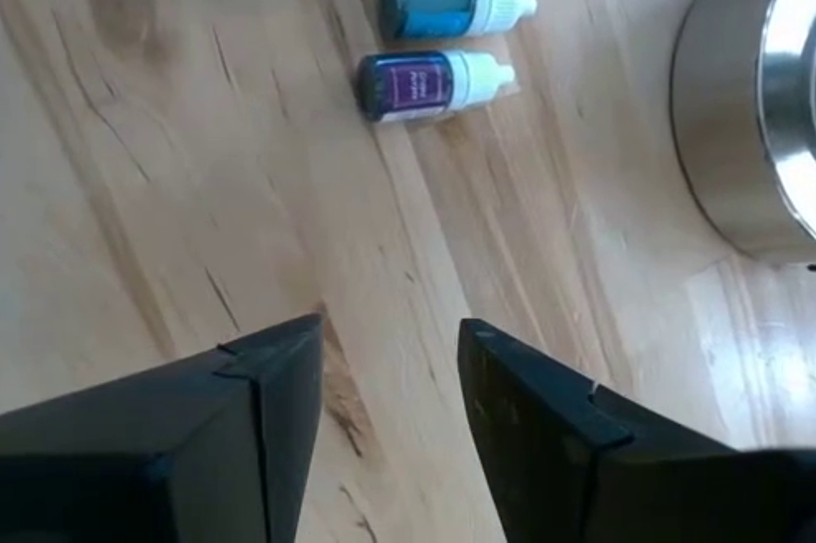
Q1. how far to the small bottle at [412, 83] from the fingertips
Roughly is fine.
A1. About 8 cm.

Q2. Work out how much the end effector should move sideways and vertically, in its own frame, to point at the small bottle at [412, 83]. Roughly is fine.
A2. Right 1 cm and up 5 cm.

